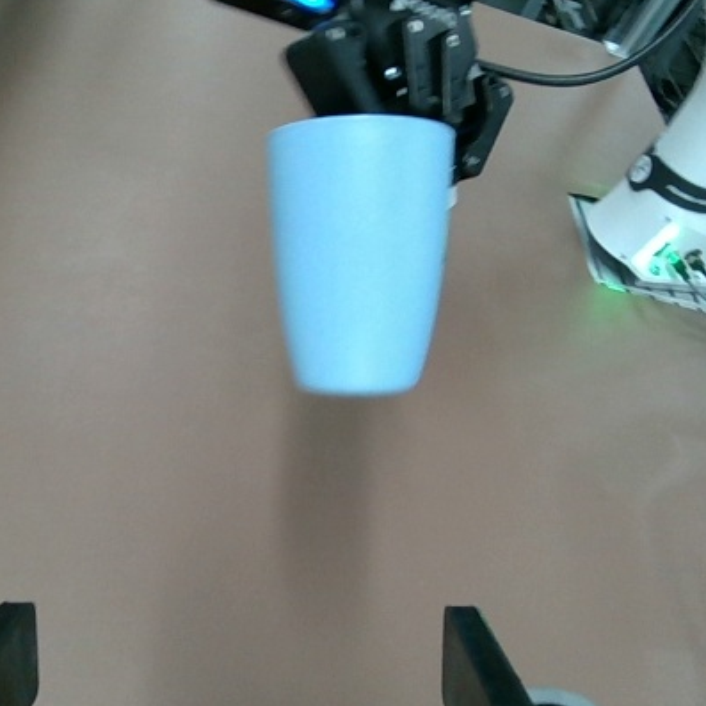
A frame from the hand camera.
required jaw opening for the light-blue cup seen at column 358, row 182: 0.073 m.
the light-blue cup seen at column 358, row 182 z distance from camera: 0.277 m.
